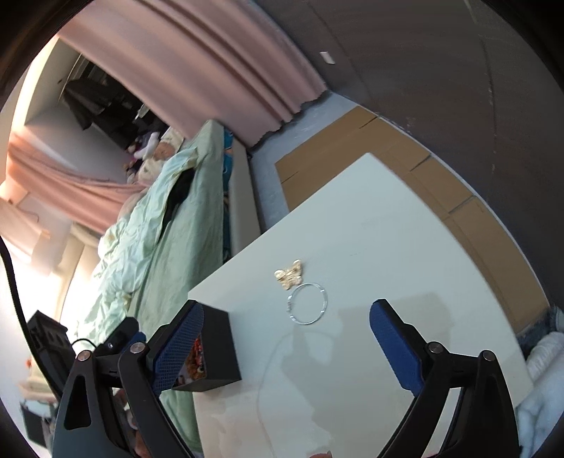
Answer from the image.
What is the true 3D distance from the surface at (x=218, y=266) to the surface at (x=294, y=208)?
0.553 m
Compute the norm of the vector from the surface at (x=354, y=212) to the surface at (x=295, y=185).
0.872 m
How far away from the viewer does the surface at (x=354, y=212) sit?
0.254 m
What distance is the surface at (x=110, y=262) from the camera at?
1.069 m
